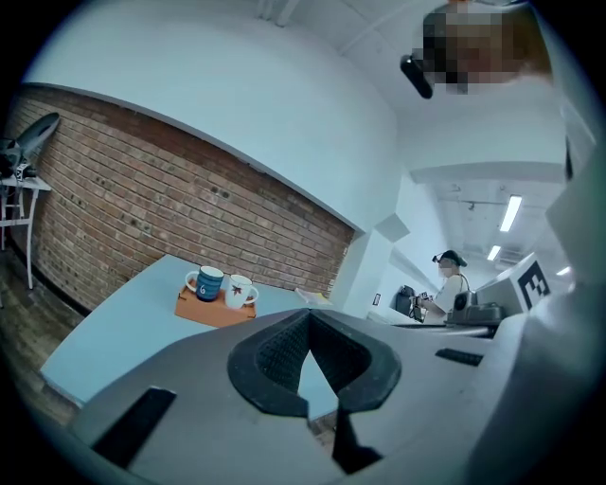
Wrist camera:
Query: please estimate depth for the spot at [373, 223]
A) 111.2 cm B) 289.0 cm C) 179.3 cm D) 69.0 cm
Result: A
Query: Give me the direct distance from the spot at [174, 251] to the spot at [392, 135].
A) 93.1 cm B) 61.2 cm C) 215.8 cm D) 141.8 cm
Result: C
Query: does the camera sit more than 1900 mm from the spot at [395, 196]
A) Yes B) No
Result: B
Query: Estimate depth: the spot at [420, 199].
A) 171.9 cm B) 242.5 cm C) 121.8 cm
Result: A
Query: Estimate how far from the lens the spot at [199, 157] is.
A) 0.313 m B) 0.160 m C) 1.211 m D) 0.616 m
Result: D
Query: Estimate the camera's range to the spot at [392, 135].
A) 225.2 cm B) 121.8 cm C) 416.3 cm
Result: B
